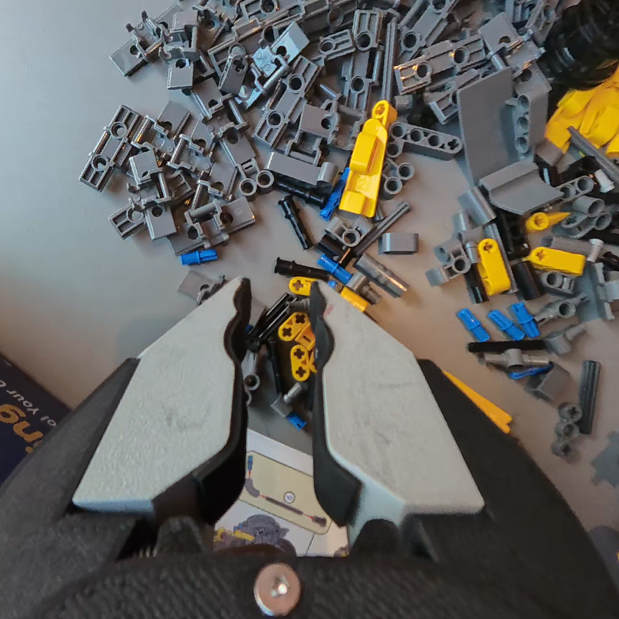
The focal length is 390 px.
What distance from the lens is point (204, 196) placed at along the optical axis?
166 millimetres

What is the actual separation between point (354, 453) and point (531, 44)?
18.4 centimetres

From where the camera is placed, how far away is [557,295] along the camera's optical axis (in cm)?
17.7

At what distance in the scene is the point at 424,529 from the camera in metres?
0.061

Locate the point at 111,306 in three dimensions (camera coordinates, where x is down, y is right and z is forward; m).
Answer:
(-0.001, -0.090, 0.166)

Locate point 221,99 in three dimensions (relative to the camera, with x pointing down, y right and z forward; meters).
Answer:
(-0.087, -0.038, 0.161)

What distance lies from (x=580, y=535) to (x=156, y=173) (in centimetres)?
16.7

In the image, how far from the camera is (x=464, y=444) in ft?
0.246

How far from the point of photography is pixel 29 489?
61mm

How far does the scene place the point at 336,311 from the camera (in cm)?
11.3

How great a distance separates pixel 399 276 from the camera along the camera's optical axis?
0.174 m

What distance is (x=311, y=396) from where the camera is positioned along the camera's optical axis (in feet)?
0.535

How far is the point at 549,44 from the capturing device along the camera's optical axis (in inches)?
6.66

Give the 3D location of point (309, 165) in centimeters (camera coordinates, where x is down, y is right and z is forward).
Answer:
(-6.1, -0.1, 16.5)
